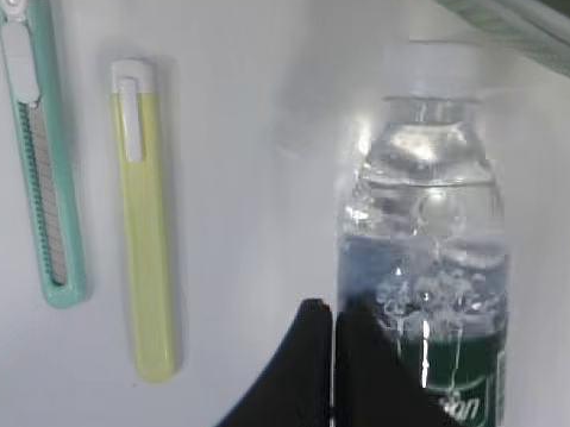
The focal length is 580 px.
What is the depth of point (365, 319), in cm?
10.6
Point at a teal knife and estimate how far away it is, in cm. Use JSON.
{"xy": [39, 133], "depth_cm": 21.5}
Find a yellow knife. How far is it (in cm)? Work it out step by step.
Position in the image: (145, 218)
Edges: (131, 58), (159, 382)
Apparent size = √((159 - 131)² + (382 - 58)²) = 325 px
True size ≈ 12.7 cm
Distance from the camera = focal length · true size / apparent size = 580 · 12.7 / 325 = 22.7 cm
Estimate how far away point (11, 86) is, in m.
0.21
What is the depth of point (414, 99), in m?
0.23
